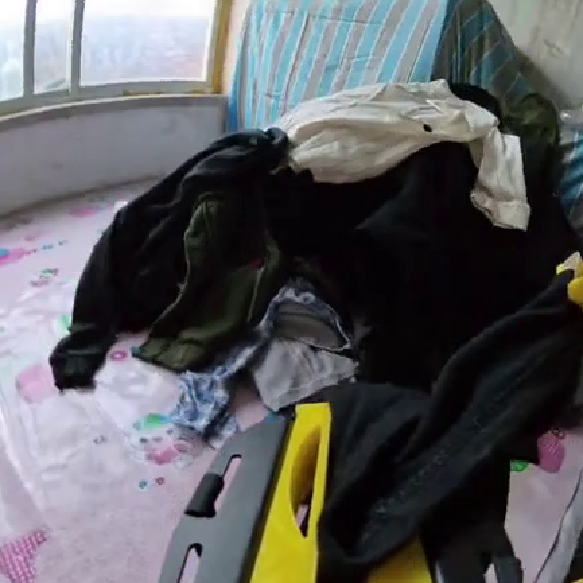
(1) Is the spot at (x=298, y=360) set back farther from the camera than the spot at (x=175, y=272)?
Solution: No.
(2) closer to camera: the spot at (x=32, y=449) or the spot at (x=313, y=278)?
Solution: The spot at (x=32, y=449).
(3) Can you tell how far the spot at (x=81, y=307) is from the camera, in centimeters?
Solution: 91.2 centimetres.
